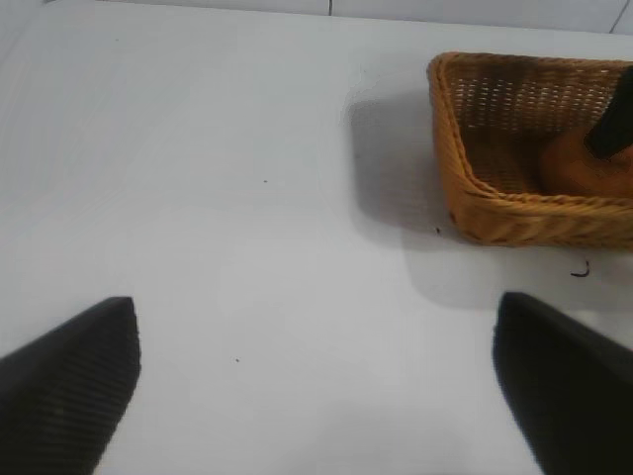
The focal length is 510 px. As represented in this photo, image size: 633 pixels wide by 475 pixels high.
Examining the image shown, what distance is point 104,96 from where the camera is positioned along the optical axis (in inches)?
21.29

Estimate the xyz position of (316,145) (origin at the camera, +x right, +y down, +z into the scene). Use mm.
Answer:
(-6, -80, 522)

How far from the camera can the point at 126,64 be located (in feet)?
1.889

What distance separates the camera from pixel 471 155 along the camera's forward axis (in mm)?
513

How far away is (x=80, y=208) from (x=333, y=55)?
1.121ft

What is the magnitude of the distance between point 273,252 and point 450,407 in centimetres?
18.3

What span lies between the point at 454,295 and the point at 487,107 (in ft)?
0.692

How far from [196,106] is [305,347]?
296 mm

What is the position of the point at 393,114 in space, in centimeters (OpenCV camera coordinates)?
(7.8, -12.1, 56.3)

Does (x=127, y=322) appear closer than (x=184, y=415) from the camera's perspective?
Yes

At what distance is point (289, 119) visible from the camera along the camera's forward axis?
54.3 cm

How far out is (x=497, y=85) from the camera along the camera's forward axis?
0.506 metres

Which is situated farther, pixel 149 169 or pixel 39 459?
pixel 149 169

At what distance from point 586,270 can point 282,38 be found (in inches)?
16.95

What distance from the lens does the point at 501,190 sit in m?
0.484

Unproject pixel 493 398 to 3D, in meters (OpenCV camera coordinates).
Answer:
(0.124, 0.127, 0.373)

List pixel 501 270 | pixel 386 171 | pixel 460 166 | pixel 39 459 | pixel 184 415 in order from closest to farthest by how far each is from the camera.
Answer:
pixel 39 459 < pixel 184 415 < pixel 460 166 < pixel 501 270 < pixel 386 171

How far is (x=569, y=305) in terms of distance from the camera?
429 millimetres

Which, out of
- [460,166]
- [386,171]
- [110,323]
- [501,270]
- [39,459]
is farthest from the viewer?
[386,171]

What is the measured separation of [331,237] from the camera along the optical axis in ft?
1.480

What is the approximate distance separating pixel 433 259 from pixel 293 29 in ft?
1.210

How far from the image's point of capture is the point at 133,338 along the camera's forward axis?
0.120 meters
